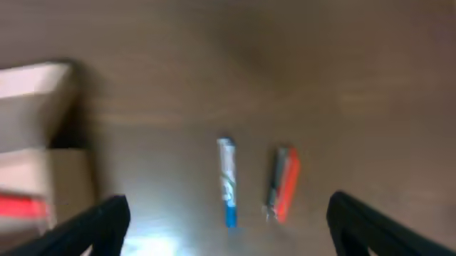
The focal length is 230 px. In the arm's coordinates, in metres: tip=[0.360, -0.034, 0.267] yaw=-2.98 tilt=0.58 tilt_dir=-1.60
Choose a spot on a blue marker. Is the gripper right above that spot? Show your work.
Blue marker: pixel (228, 180)
Where the gripper would land: (204, 173)
Error right in the picture ≈ 0.038 m
Error up in the picture ≈ -0.011 m
Picture right, in the arm's axes = (cos(yaw), sin(yaw)) = (cos(-2.98), sin(-2.98)) = (-0.987, -0.161)
Picture up, in the arm's axes = (-sin(yaw), cos(yaw)) = (0.161, -0.987)
Move = error right × picture right + error up × picture up = 0.038 × (-0.987, -0.161) + (-0.011) × (0.161, -0.987) = (-0.039, 0.005) m
Target = tip + move = (0.360, -0.034) + (-0.039, 0.005) = (0.321, -0.029) m
Distance to move = √((-0.039)² + 0.005²) = 0.039 m
Lined up (within 0.02 m)? 0.039 ≥ 0.02, so no
